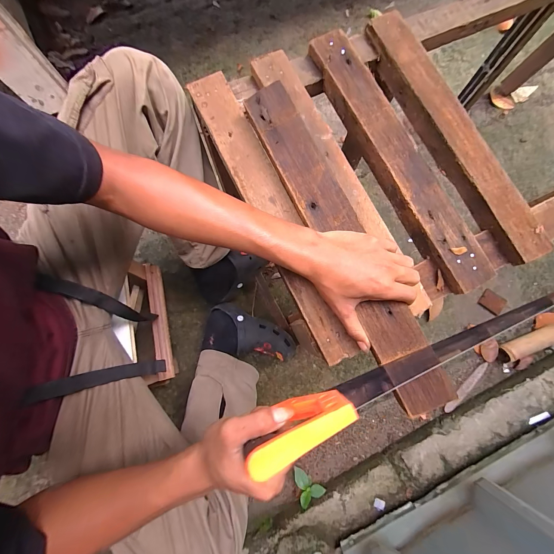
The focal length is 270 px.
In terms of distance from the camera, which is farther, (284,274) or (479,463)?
(479,463)

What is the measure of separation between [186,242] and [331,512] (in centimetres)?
70.7

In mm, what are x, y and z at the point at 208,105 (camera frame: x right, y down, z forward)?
(-105, -262, 411)

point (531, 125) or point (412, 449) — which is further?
point (531, 125)

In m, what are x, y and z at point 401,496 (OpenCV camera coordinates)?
(0.298, 0.524, 0.644)

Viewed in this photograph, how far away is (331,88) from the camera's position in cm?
44.0

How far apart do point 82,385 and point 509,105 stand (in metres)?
1.477

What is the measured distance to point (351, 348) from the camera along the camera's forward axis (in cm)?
34.8

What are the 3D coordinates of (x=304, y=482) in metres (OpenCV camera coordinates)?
(0.070, 0.518, 0.681)

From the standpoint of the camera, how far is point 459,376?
776 mm

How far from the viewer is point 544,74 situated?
991mm

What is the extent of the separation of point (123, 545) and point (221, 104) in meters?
0.655

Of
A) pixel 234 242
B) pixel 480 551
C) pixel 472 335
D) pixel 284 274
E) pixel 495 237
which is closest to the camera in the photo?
pixel 234 242

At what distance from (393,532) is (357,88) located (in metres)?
0.854

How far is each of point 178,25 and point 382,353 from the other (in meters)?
1.290

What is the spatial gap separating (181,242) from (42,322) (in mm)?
260

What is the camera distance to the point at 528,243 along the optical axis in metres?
0.386

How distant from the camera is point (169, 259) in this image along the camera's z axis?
2.660ft

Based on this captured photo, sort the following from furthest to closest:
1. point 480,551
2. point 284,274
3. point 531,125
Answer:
point 531,125 > point 480,551 > point 284,274

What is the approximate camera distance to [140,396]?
0.465 metres

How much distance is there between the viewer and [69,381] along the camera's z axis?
39.6 centimetres

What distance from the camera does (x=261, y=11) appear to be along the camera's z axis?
991mm

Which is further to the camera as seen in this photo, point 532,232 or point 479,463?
point 479,463
